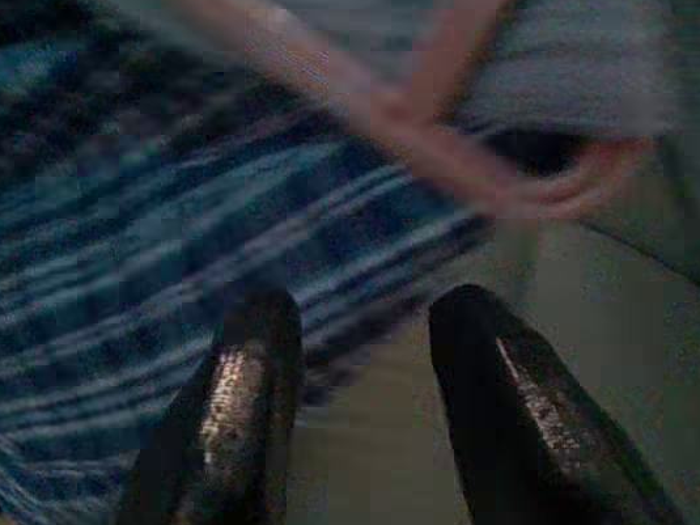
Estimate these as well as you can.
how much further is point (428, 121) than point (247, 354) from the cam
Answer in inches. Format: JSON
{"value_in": 1.0}
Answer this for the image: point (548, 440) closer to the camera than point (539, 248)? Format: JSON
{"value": true}
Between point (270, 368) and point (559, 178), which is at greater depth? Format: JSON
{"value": "point (559, 178)"}
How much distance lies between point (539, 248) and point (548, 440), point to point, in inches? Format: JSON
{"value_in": 20.7}
